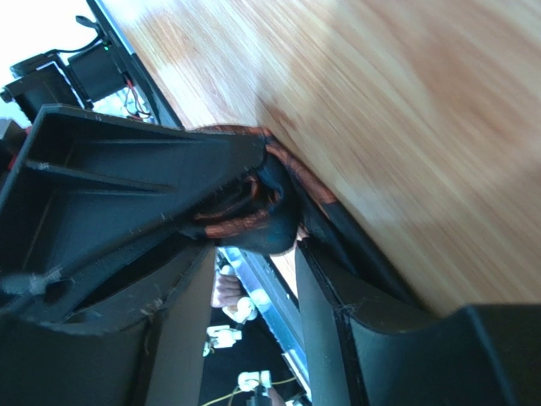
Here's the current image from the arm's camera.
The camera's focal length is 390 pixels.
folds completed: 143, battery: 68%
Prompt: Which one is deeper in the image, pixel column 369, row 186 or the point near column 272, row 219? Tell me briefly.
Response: That's the point near column 272, row 219.

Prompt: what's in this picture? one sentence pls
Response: A black gripper is holding a bunched-up piece of dark fabric with orange-brown stripes at the edge of a wood-grain tabletop.

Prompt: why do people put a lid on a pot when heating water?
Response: The lid traps heat and steam, so the water boils faster.

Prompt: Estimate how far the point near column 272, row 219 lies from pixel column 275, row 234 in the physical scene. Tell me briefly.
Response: 7 millimeters

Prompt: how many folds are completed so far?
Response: 143 folds have been completed.

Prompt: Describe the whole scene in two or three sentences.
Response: Black gripper parts fill the lower and left side of the view, with dark, orange-brown striped cloth bunched up between them. A light wood-grain surface takes up the upper right. Past its edge there are black mechanical parts, some wires and a few white objects in the background.

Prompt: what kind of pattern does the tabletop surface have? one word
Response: Woodgrain

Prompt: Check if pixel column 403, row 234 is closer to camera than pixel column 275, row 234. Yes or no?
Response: yes

